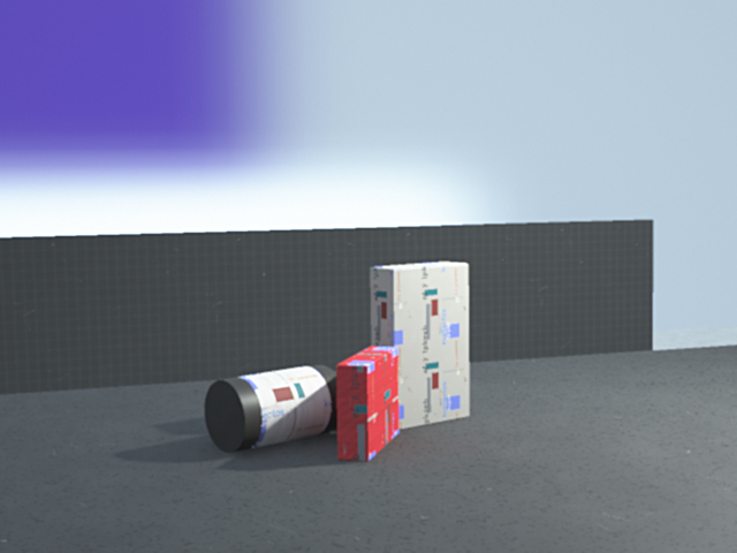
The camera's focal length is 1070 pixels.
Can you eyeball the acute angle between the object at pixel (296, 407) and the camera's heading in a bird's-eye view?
49 degrees.

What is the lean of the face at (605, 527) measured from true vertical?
90 degrees.

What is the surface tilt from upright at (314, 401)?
12 degrees.

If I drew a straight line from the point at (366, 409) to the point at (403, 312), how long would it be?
0.12 m.

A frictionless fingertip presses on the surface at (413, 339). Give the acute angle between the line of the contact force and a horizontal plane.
0 degrees.

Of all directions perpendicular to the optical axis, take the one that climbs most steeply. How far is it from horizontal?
85 degrees.

